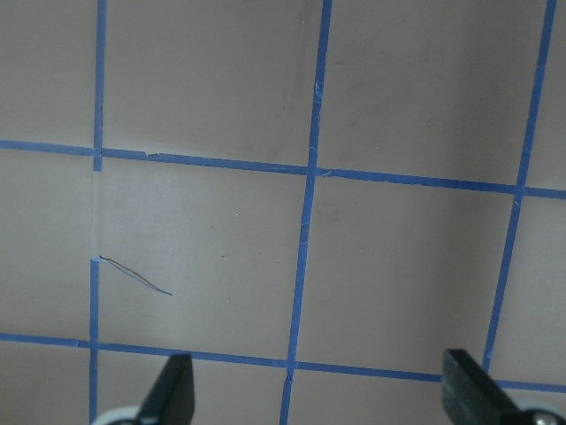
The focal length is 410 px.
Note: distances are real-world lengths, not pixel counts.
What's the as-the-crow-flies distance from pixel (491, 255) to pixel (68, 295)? 51.0 centimeters
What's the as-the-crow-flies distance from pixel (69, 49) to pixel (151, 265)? 26.0 centimeters
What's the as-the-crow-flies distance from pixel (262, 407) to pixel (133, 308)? 20.5 centimeters
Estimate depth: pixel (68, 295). 49.8 centimeters
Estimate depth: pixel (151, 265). 49.0 centimeters
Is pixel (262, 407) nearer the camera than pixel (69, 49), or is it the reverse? Pixel (69, 49)
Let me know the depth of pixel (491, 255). 48.1 centimeters
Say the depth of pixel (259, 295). 49.4 centimeters
